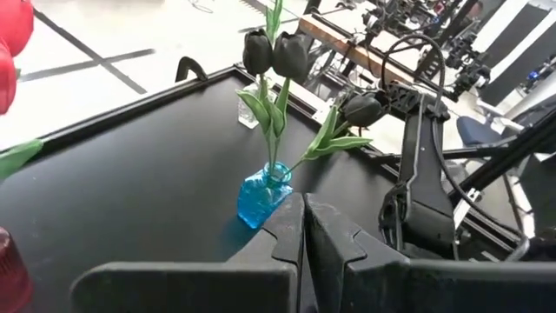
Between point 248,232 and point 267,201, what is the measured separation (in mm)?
86

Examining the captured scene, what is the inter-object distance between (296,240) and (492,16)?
5.490 m

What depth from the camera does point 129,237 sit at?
0.417 m

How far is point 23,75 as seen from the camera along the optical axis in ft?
5.485

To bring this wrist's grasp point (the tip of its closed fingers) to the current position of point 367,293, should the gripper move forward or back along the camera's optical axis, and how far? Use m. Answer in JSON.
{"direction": "back", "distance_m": 0.061}

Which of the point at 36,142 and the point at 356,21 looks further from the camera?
the point at 356,21

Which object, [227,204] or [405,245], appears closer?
[405,245]

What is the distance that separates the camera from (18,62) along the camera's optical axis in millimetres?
1729

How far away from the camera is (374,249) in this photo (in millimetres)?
64

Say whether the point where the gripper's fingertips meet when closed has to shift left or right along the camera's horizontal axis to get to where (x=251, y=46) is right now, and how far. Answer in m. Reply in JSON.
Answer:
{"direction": "left", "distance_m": 0.039}

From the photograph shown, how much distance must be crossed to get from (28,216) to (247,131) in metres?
0.435

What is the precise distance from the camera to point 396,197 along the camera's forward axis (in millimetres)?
329

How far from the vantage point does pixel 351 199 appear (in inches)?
26.06

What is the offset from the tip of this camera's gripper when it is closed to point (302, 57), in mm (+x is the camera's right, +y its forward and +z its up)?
(14, 179, 123)

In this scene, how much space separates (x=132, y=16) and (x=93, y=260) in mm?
2961

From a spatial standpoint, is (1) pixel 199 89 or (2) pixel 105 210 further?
(1) pixel 199 89

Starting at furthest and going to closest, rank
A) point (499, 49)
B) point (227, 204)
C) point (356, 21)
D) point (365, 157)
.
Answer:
point (499, 49) → point (356, 21) → point (365, 157) → point (227, 204)

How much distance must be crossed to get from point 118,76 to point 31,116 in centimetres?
64.7

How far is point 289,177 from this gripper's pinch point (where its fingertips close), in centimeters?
34.1

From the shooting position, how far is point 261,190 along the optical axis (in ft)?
1.474

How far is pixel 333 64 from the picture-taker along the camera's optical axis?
294.6cm

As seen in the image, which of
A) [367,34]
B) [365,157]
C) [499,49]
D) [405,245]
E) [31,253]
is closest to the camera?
[405,245]

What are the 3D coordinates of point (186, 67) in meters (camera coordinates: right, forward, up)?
(-0.254, 0.762, 0.248)

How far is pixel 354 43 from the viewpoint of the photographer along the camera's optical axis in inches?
67.29

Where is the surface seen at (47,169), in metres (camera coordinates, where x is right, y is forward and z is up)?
(-0.369, 0.442, -0.018)

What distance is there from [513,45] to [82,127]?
5.329 meters

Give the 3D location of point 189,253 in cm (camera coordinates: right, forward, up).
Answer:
(-13.9, 43.4, -14.6)
